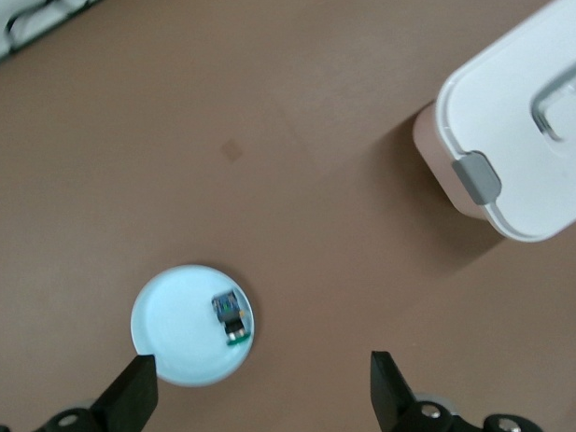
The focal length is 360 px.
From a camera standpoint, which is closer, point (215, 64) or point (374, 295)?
point (215, 64)

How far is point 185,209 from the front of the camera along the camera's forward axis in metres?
0.562

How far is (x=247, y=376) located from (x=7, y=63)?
59.9 cm

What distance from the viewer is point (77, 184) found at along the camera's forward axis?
54.8 centimetres

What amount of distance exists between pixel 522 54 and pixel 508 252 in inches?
12.62

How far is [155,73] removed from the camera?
1.800ft

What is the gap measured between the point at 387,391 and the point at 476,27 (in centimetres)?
64.4

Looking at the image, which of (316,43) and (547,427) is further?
(547,427)

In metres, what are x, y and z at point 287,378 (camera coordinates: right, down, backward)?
(-0.002, 0.267, -0.588)

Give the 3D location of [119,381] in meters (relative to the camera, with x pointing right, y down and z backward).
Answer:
(-0.059, 0.058, -0.124)

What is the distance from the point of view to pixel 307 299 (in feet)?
1.914

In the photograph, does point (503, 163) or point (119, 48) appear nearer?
point (503, 163)

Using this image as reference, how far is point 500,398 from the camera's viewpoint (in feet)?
2.022

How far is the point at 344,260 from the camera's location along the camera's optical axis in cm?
58.5

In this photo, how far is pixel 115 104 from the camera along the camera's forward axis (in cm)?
54.7

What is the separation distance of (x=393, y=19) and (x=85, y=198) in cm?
55.4

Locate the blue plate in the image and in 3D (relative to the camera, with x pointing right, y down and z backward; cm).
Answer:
(174, 327), at (-18.0, 17.6, -56.8)

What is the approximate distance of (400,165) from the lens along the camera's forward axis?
22.96 inches
